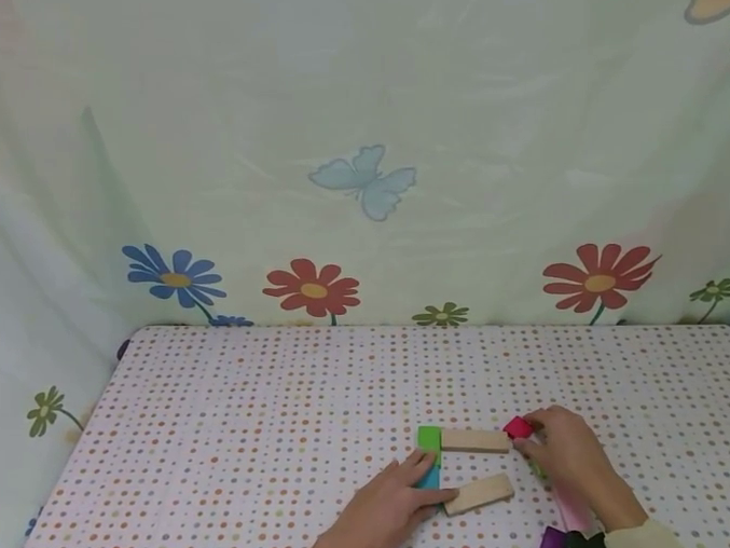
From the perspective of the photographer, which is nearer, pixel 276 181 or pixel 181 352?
pixel 276 181

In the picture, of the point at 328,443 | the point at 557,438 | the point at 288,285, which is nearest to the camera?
the point at 557,438

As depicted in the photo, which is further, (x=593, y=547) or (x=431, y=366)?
(x=431, y=366)

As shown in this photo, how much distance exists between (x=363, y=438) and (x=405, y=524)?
0.177m

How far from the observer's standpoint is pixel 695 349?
0.773 meters

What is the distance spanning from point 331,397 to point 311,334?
5.60 inches

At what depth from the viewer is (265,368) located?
2.717 feet

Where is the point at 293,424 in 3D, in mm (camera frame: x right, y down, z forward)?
(-104, 245, 747)

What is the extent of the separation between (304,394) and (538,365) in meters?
0.365

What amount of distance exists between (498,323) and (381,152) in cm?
41.3

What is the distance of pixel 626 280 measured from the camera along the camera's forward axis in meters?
0.723

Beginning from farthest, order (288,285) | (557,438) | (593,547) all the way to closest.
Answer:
(288,285)
(557,438)
(593,547)

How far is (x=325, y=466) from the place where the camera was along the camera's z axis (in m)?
0.691

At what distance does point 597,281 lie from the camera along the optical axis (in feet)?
2.361

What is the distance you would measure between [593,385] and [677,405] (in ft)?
0.374

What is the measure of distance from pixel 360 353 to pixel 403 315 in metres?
0.098

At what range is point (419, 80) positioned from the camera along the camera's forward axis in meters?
0.517

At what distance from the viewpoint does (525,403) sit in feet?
2.389

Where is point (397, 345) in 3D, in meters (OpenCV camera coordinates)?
(0.053, 0.131, 0.839)

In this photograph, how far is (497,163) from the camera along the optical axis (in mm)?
593

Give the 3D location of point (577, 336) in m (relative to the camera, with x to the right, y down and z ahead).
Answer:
(0.344, 0.113, 0.810)

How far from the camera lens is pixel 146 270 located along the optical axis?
80.4 cm

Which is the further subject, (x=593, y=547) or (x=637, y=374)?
(x=637, y=374)
